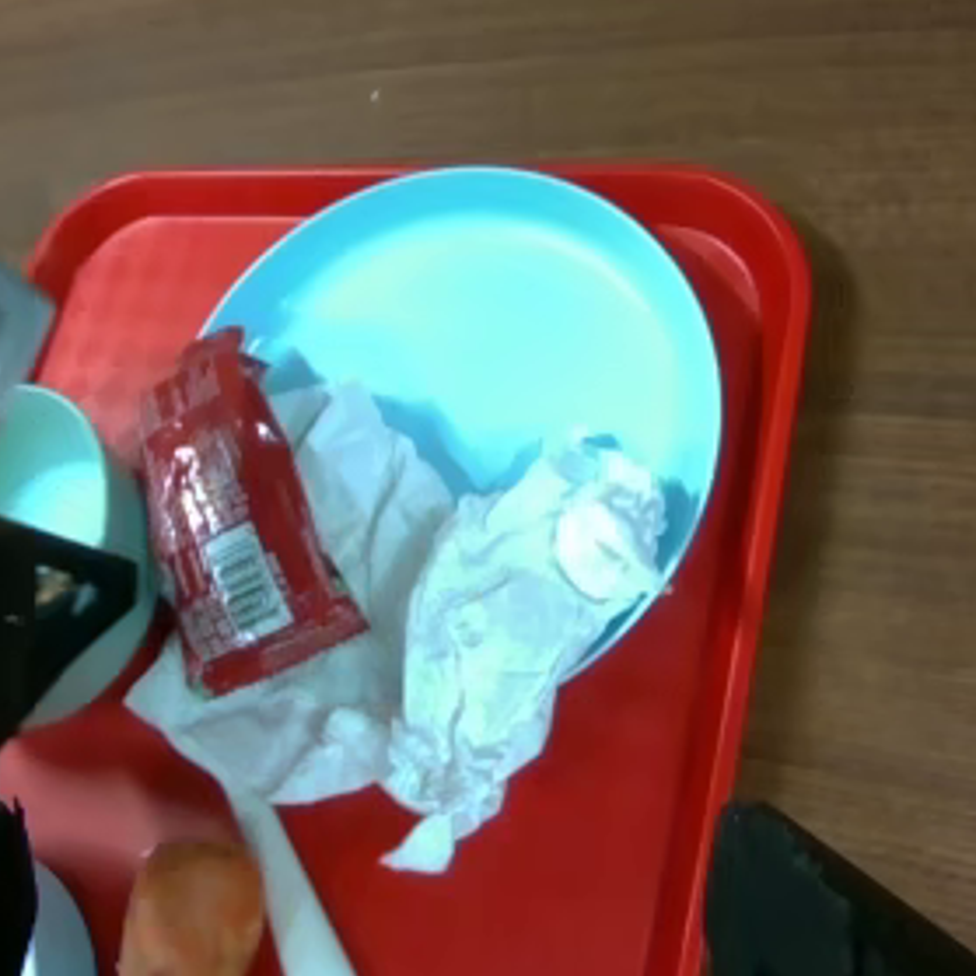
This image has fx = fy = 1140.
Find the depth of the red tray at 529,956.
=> Looks like 30.2 cm.
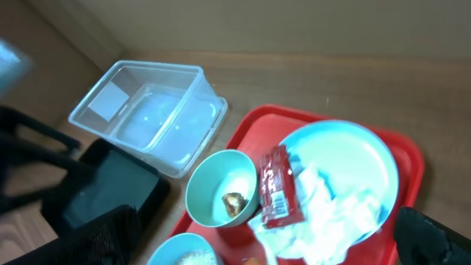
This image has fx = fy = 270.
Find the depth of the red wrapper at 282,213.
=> Looks like 35.0 cm.
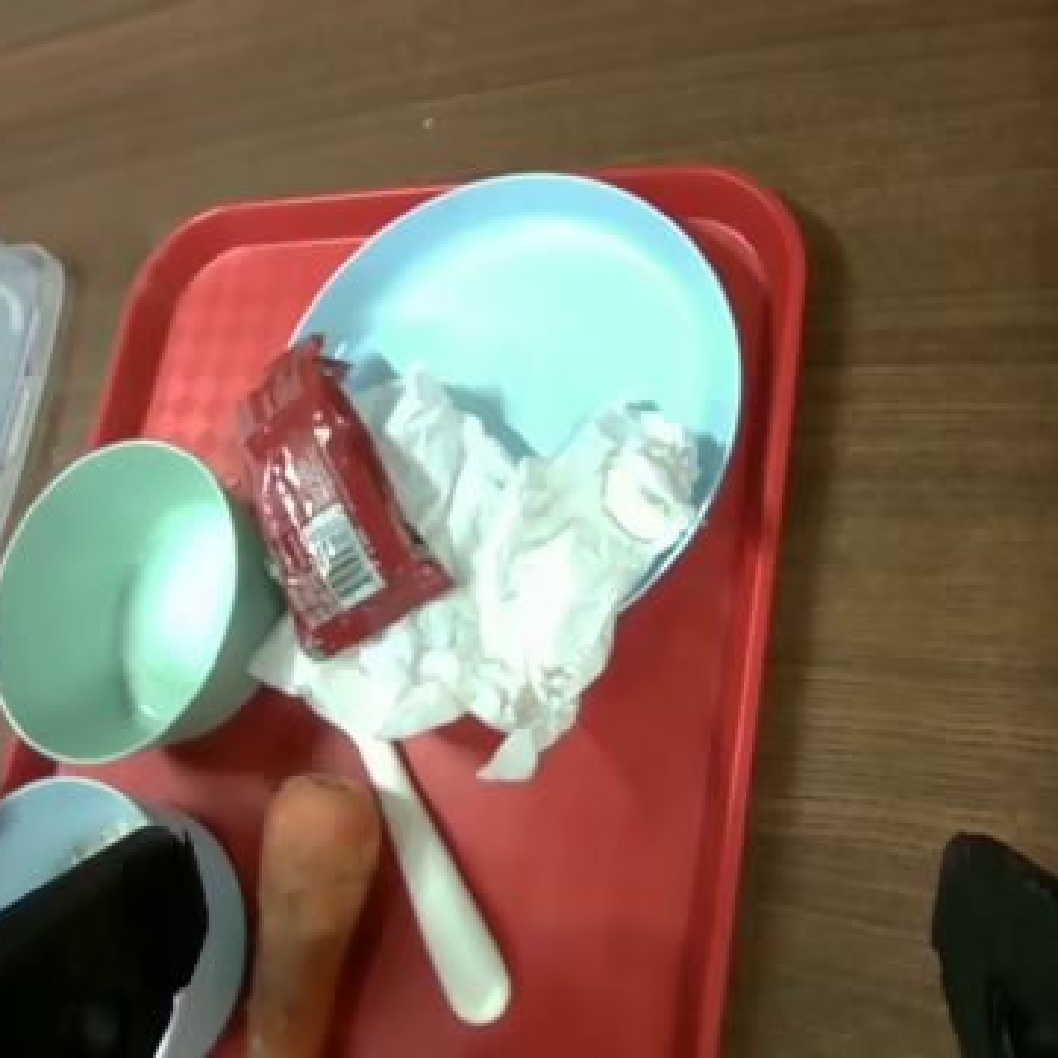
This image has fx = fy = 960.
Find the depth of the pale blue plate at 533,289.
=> Looks like 36.2 cm.
